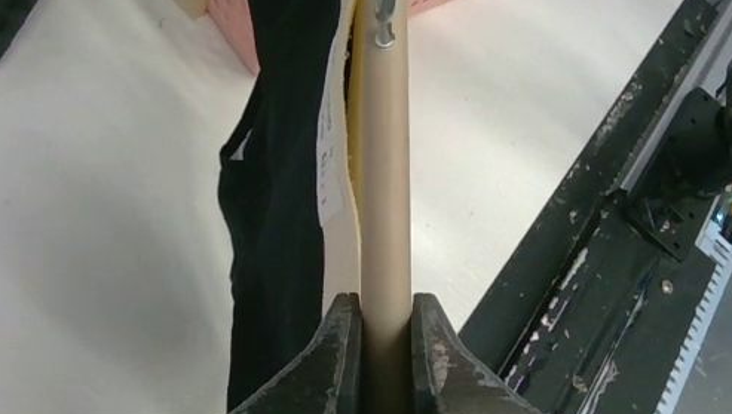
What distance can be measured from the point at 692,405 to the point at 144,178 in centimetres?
44.1

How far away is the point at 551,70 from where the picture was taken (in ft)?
1.918

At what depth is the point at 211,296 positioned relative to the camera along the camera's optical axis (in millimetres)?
403

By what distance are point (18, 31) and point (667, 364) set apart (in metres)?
0.518

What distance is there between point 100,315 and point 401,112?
0.991 ft

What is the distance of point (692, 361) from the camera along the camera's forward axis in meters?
0.504

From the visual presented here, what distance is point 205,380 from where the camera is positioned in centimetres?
38.2

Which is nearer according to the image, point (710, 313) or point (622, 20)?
point (710, 313)

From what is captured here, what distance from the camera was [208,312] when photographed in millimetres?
399

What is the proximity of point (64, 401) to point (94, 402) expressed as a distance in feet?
0.049

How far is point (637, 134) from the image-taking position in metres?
0.596

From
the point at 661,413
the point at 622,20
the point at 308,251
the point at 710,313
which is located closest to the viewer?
the point at 308,251

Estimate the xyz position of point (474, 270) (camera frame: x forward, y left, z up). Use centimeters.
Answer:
(47.4, -8.1, -4.8)

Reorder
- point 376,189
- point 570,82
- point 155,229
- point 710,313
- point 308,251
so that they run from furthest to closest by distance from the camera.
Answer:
1. point 570,82
2. point 710,313
3. point 155,229
4. point 308,251
5. point 376,189

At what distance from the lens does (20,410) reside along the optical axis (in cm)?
34.7

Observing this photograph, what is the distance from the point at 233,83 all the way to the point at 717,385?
1.472ft

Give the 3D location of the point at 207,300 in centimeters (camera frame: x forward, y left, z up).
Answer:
(40.1, 9.8, -5.8)

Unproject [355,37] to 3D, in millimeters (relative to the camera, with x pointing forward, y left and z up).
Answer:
(146, 2, 38)

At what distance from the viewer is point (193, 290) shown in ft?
1.317

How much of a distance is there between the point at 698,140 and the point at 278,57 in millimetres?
451

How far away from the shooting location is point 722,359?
1.689 ft

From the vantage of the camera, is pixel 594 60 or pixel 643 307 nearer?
pixel 643 307

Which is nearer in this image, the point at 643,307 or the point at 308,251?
the point at 308,251
